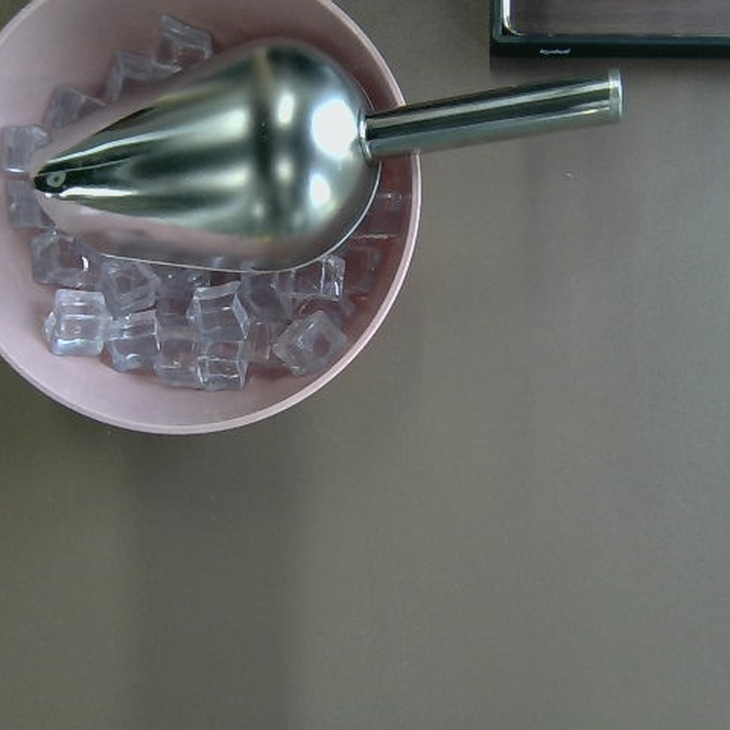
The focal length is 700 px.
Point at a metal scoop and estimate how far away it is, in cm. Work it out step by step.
Position in the image: (239, 166)
Edge pixels: (284, 42), (364, 214)
Size in pixels = √((364 − 284)² + (214 − 42)²) = 190 px
True size ≈ 7.4 cm
Distance = focal length × true size ÷ size in pixels = 700 × 7.4 ÷ 190 = 27.3 cm
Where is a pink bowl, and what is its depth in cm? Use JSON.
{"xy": [60, 41], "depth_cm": 31.0}
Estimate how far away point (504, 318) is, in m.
0.382
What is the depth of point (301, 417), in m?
0.386
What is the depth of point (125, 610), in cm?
38.8
